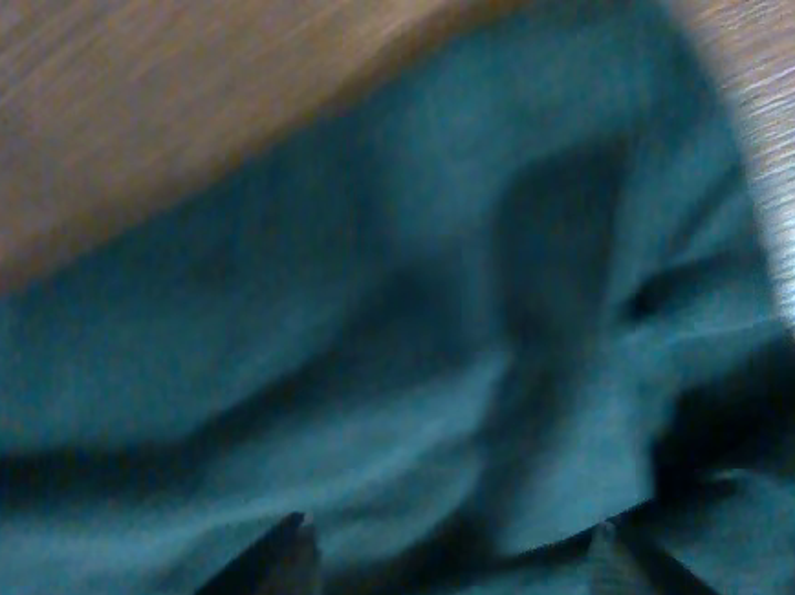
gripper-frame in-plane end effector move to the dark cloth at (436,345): left 5mm; up 5mm
